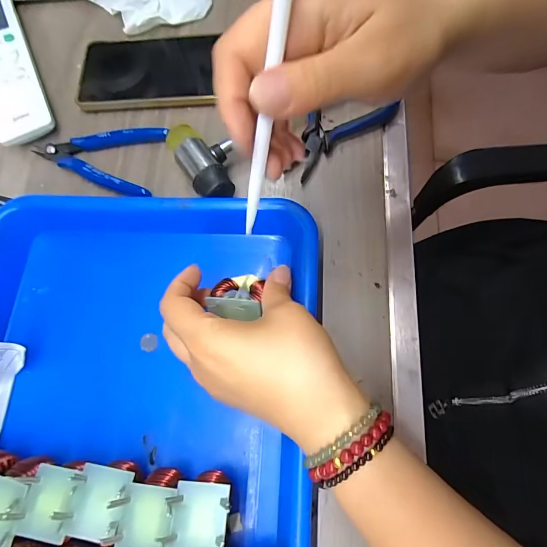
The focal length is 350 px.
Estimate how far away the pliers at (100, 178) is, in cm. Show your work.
Edge pixels: (31, 149), (168, 131)
Physical size parallel to the image plane: about 12.1 cm
Size in pixels = sqrt((168 - 31)^2 + (149 - 131)^2) = 138 px
Distance from the camera = focal length * physical size / size in pixels = 350 * 12.1 / 138 = 30.7 cm
